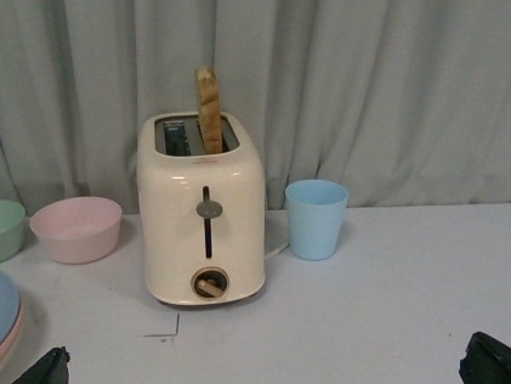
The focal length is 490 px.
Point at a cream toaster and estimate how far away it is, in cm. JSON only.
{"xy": [202, 202], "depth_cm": 44.9}
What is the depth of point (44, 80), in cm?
58.6
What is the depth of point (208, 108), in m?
0.498
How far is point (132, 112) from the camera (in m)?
0.623
